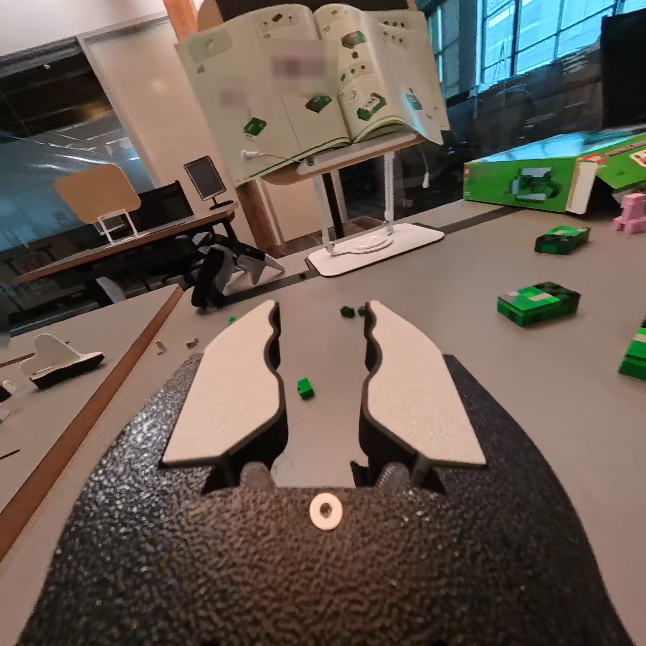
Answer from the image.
Between point (438, 396) and point (147, 561), the one that comes first in depth is point (147, 561).
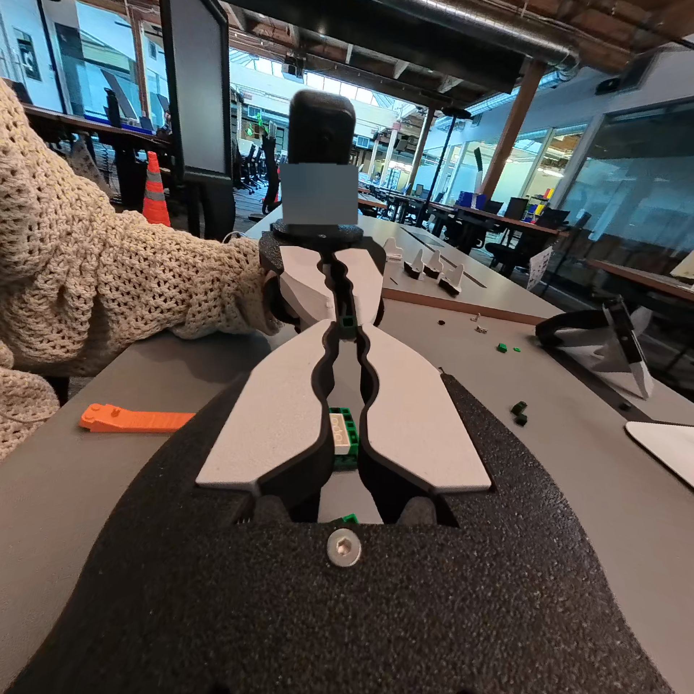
Between point (339, 281) and point (213, 14), the one that comes first in depth is point (339, 281).
